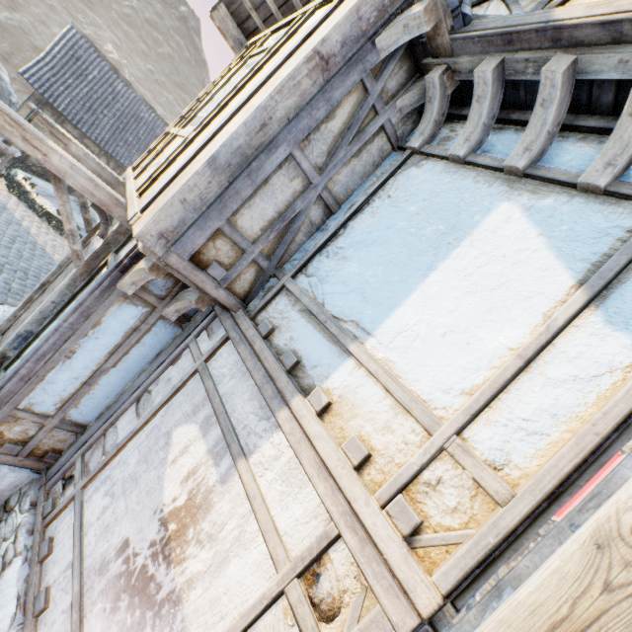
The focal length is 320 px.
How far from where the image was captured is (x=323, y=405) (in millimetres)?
2199

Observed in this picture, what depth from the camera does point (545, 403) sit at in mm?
1604

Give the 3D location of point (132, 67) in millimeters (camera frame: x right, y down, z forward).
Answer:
(-36828, -49932, 63531)

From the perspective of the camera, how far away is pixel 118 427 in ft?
11.3

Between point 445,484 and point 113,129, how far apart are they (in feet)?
62.9

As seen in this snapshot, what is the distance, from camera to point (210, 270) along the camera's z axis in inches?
114

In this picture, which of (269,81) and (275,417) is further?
(269,81)

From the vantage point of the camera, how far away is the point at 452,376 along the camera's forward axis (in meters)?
1.90

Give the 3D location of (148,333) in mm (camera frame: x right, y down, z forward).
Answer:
(-1891, 195, 3570)

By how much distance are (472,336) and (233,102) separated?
128 inches

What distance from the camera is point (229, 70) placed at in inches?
191

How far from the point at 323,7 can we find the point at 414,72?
4.09 feet

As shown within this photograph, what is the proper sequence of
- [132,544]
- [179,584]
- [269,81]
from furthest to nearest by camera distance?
[269,81], [132,544], [179,584]

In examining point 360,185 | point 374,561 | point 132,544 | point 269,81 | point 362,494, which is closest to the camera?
point 374,561

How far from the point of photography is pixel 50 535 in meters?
3.13

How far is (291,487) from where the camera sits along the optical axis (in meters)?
2.09

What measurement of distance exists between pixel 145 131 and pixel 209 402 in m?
18.4

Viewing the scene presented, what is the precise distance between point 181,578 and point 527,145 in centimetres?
389

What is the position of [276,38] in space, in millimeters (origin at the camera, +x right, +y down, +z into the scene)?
(-508, -3532, 4016)

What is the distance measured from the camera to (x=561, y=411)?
5.11 feet

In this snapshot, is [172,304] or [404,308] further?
[172,304]

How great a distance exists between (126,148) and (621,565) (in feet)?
64.2

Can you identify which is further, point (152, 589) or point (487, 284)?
point (152, 589)
